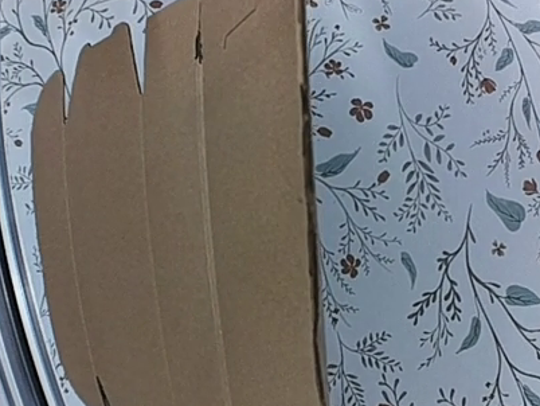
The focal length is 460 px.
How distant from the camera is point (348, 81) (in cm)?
30.5

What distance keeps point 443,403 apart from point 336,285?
113 mm

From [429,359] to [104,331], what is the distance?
0.218 metres

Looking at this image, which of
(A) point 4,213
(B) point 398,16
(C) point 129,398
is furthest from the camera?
(A) point 4,213

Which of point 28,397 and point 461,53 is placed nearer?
point 461,53

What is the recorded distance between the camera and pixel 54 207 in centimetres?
31.1

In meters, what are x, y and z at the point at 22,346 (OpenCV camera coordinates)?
(-0.210, 0.114, 0.333)

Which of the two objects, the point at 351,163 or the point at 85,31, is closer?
the point at 351,163

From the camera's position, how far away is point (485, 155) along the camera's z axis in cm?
28.8

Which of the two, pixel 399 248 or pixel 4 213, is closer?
pixel 399 248

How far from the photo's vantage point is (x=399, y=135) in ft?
0.976

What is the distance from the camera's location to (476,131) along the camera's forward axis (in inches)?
11.42

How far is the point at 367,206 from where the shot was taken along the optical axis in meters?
0.296

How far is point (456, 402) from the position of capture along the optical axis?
276 mm

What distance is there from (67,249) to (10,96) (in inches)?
6.15

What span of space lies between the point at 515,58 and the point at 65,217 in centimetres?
33.9

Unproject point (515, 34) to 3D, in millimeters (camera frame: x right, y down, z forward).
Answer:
(178, -129, 291)

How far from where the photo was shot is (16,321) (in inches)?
13.20

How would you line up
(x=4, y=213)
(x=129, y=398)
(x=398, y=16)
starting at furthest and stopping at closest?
(x=4, y=213), (x=398, y=16), (x=129, y=398)

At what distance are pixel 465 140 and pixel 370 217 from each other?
8.5 centimetres

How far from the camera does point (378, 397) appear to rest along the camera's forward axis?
28.4 centimetres

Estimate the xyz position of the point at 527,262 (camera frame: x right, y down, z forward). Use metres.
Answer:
(0.176, 0.040, 0.277)

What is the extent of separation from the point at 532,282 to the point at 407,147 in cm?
12.9
